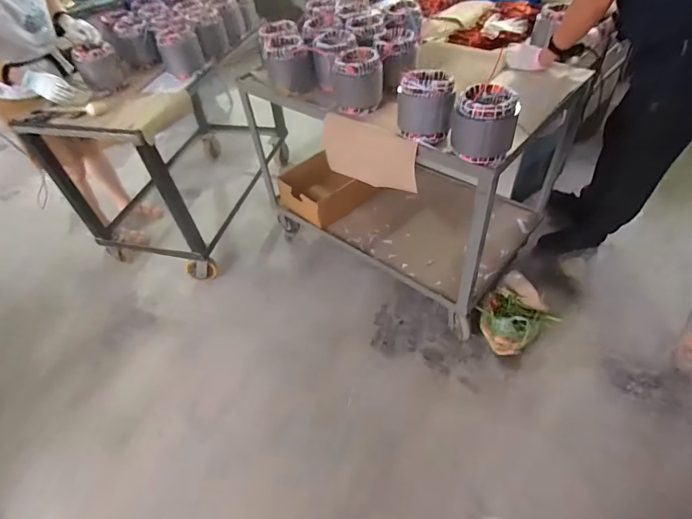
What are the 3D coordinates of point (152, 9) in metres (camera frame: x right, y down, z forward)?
(-0.848, -1.093, 1.729)

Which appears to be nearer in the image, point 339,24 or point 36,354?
point 339,24

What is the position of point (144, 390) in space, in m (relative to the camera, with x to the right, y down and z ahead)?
(-0.795, 0.518, 1.556)

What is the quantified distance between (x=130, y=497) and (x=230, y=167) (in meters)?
1.715

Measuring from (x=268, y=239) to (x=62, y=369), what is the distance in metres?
1.040

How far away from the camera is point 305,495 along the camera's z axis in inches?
49.94

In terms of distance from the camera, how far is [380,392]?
1.474 metres

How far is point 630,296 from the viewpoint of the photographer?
143.9 cm

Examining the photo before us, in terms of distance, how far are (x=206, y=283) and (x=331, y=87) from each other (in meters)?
1.005

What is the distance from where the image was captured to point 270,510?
123.6 cm

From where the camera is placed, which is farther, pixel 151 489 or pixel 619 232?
pixel 619 232

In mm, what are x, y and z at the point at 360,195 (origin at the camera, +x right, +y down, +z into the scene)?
(61, -279, 1758)

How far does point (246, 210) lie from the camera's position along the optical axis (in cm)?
201.4

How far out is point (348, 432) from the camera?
54.66 inches

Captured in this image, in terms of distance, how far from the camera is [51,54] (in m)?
1.482

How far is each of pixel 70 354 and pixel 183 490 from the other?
2.581ft

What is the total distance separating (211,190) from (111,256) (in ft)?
2.045

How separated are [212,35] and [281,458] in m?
1.596

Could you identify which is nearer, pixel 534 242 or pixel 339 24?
pixel 339 24

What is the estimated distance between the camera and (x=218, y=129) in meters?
2.387

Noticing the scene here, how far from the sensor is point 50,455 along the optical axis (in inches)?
55.37
